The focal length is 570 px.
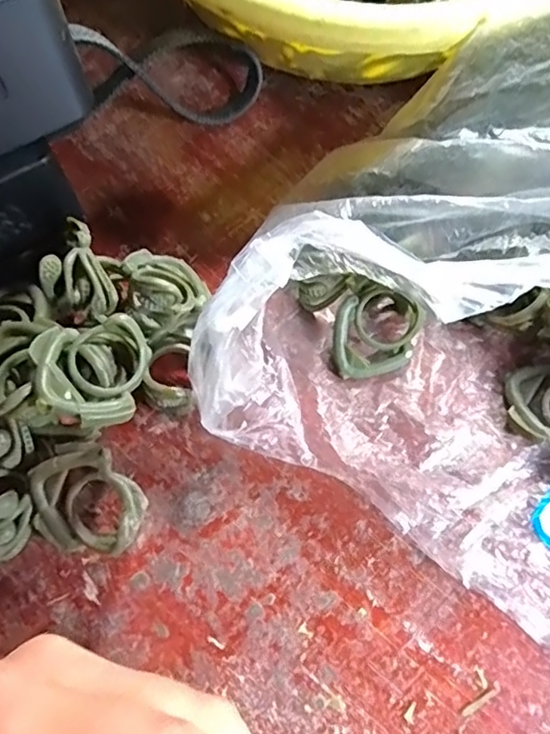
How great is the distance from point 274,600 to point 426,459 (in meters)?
0.070

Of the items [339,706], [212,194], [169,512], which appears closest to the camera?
[339,706]

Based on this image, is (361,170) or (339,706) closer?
(339,706)

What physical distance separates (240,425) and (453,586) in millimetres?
87

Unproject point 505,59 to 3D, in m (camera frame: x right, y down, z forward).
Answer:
(0.073, -0.098, 0.182)

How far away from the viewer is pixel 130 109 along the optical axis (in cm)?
25.9

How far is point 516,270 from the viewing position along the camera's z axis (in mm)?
161

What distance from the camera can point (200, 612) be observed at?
0.592ft

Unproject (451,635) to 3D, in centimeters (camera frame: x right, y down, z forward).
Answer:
(5.5, 8.4, 17.8)

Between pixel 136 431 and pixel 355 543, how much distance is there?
8.5cm

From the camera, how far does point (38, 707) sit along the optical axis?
11.5 centimetres

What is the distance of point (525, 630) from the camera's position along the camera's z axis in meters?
0.179

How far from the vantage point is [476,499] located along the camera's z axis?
0.194m

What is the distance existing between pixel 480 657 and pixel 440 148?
0.164m

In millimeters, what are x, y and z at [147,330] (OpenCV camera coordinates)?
(-45, -13, 201)

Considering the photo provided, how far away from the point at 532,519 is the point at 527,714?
0.057 metres

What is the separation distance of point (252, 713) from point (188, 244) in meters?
0.169

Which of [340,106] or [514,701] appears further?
[340,106]

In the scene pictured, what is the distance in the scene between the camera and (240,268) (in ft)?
0.574

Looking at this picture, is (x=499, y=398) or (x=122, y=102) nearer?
(x=499, y=398)

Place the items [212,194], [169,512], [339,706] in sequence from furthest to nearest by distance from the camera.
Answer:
1. [212,194]
2. [169,512]
3. [339,706]

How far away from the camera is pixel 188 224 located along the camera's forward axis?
0.775 ft

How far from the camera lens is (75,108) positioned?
184mm
